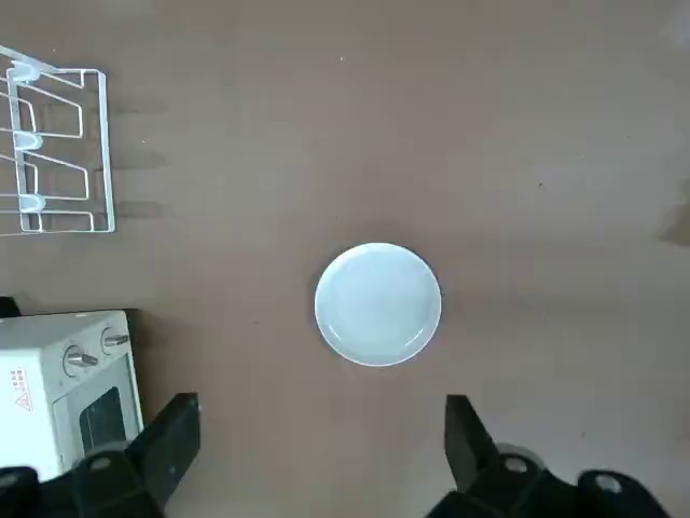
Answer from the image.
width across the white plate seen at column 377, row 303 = 18 centimetres
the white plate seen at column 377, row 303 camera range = 62 centimetres
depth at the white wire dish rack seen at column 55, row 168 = 61 centimetres
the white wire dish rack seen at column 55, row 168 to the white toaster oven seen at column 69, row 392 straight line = 33 centimetres
